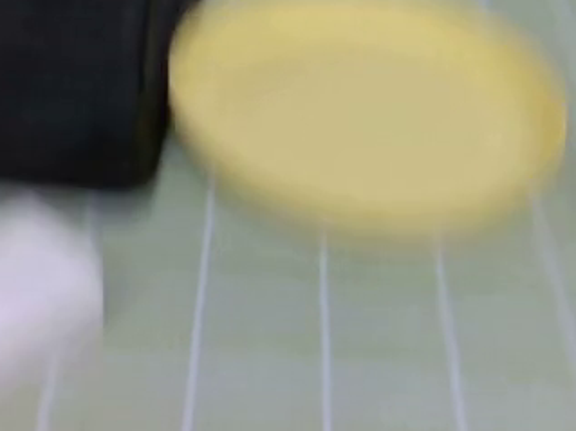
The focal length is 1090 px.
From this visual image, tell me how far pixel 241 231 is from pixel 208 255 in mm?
22

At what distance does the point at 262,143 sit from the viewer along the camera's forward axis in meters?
0.536

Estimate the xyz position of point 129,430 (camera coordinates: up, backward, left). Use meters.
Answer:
(-0.076, -0.396, 0.056)

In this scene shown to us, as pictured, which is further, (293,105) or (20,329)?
(293,105)

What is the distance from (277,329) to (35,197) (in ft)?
0.415

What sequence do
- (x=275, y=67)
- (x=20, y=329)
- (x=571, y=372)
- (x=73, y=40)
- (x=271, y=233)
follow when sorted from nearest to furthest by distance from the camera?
1. (x=20, y=329)
2. (x=571, y=372)
3. (x=271, y=233)
4. (x=73, y=40)
5. (x=275, y=67)

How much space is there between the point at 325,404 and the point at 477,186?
161 mm

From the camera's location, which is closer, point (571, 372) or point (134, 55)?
point (571, 372)

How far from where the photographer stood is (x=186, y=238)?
478 mm

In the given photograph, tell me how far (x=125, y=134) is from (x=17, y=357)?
115 mm

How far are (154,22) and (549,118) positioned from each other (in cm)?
20.5

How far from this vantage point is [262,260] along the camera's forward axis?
0.473m

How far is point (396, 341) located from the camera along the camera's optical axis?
44.5 centimetres

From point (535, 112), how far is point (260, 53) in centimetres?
15.1

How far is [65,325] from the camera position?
16.18 inches

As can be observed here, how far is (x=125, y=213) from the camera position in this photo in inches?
19.14

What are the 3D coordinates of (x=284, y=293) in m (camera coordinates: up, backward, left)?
(-0.032, -0.459, 0.002)

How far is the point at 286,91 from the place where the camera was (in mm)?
575

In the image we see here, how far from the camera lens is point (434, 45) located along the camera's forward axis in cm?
61.7

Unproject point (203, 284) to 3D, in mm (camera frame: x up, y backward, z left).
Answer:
(-28, -457, 35)

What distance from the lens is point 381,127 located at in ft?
1.833

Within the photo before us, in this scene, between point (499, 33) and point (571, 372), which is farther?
point (499, 33)

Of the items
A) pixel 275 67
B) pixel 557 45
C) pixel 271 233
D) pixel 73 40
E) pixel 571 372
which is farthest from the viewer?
pixel 557 45
